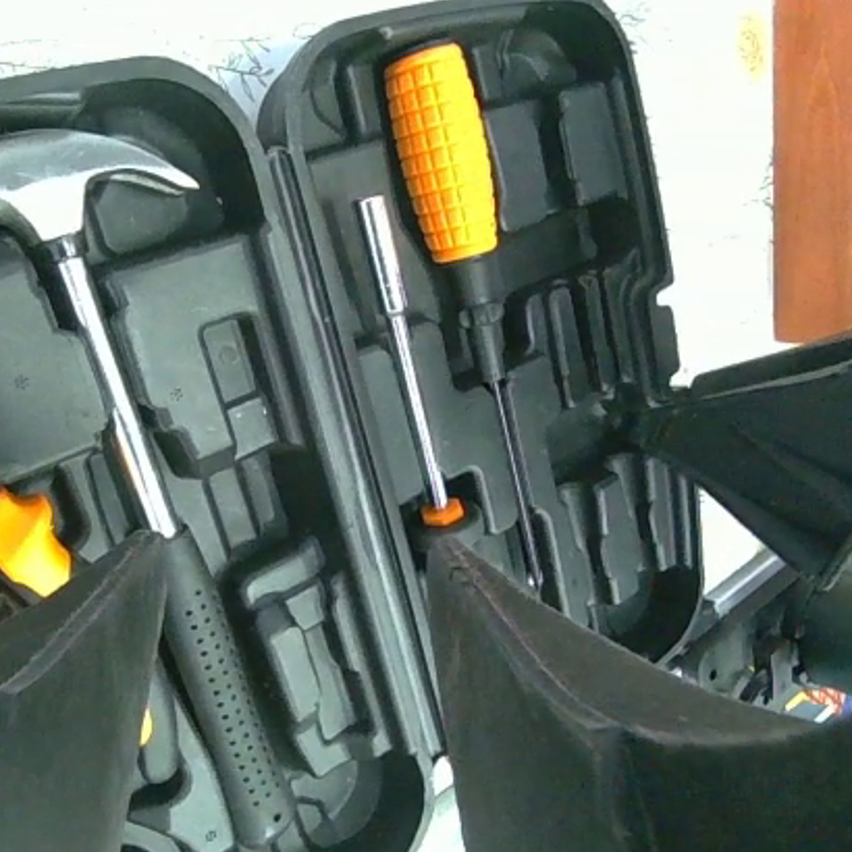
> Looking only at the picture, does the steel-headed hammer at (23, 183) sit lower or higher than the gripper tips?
Higher.
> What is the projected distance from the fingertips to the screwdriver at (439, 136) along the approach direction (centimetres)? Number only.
14.3
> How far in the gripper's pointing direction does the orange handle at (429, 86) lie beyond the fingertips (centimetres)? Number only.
15.2
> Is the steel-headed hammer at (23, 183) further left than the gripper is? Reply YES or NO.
YES.
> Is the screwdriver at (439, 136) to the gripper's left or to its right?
right
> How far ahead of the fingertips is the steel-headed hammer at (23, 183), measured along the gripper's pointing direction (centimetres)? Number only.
8.4
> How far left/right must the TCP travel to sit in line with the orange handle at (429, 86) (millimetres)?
38 to the right
